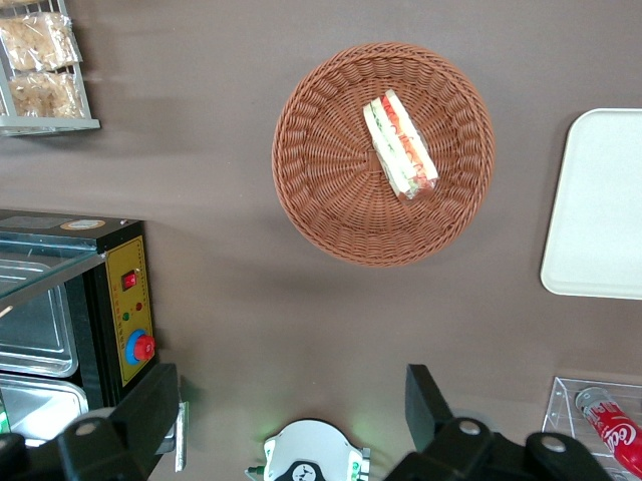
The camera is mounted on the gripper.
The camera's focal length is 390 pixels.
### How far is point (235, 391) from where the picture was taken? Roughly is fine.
0.73 m, roughly.

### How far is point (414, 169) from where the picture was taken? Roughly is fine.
0.45 m, roughly.

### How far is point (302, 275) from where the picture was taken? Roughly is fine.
0.64 m, roughly.

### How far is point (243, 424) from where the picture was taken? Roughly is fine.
0.75 m, roughly.

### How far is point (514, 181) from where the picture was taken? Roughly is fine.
0.55 m, roughly.

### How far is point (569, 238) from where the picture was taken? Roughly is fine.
0.56 m, roughly.

